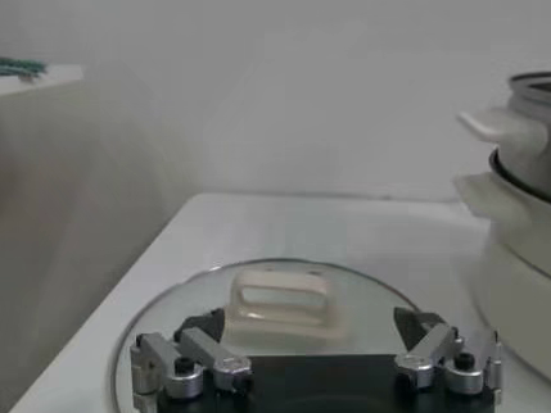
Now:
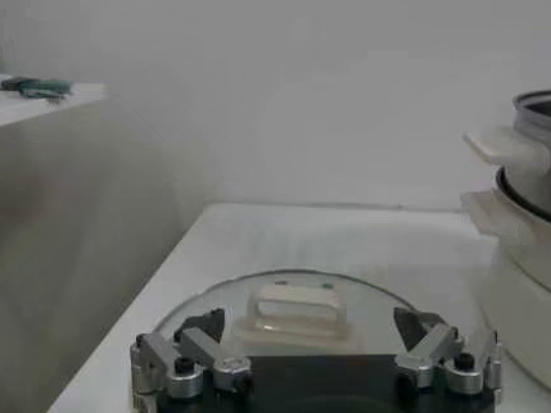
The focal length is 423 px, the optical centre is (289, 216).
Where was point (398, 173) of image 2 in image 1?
[387, 162]
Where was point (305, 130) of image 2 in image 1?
[292, 116]
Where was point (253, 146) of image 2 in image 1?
[239, 133]
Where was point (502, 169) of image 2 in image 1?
[496, 152]
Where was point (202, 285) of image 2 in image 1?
[184, 274]
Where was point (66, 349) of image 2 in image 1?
[45, 344]
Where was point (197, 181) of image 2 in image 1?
[181, 169]
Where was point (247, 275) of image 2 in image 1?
[231, 263]
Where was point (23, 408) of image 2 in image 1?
[1, 406]
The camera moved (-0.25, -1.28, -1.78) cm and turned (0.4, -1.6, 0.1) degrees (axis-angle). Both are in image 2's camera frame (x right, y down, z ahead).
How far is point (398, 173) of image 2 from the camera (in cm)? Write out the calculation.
Match in image 1: (387, 162)
Lens distortion: small
Corrected for the turn = (387, 162) rotated by (-0.4, 1.6, -0.1) degrees = (399, 164)
Shift in y = 164 − 173 = -9 px, too small to triangulate
Depth by eye ≈ 68.2 cm
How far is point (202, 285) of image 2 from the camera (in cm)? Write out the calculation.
Match in image 1: (184, 274)
Lens distortion: small
Corrected for the turn = (184, 274) rotated by (-0.4, 1.6, -0.1) degrees = (196, 277)
Shift in y = 277 − 285 = -8 px, too small to triangulate
Depth by eye ≈ 50.1 cm
